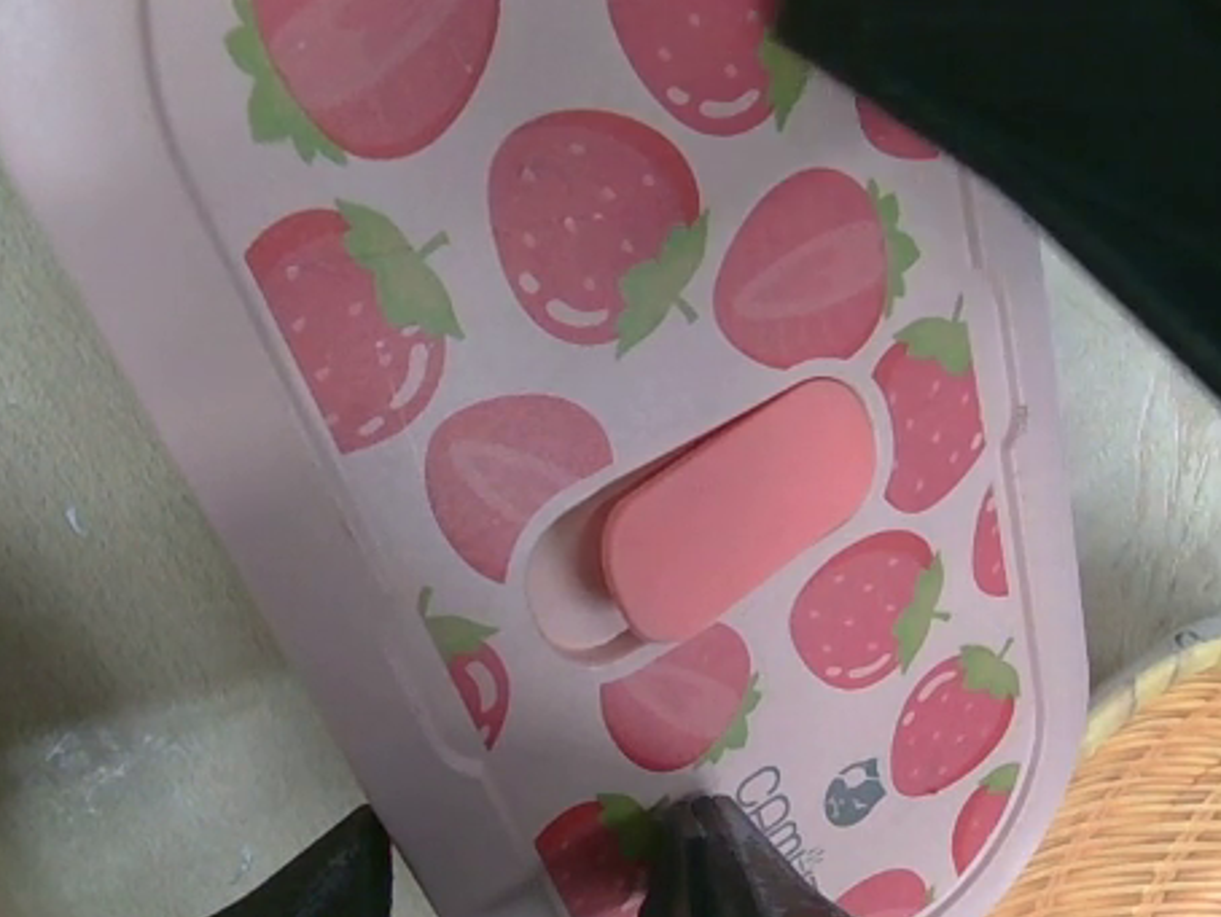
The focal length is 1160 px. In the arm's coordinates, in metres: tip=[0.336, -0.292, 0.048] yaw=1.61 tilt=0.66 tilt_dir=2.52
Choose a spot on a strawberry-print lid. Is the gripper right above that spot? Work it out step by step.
Strawberry-print lid: pixel (485, 221)
Spot straight below the gripper: (547, 812)
Gap right in the picture ~ -0.012 m
Gap up in the picture ~ 0.072 m
Picture right, in the arm's axes = (cos(yaw), sin(yaw)) = (cos(1.61), sin(1.61)) = (-0.039, 0.999)
Picture up, in the arm's axes = (-sin(yaw), cos(yaw)) = (-0.999, -0.039)
Move = gap right * picture right + gap up * picture up = -0.012 * (-0.039, 0.999) + 0.072 * (-0.999, -0.039) = (-0.071, -0.015) m
Target = tip + move = (0.336, -0.292) + (-0.071, -0.015) = (0.265, -0.307) m
Distance to move = sqrt((-0.071)**2 + (-0.015)**2) = 0.073 m
Lined up (within 0.02 m)? 0.073 >= 0.02, so no
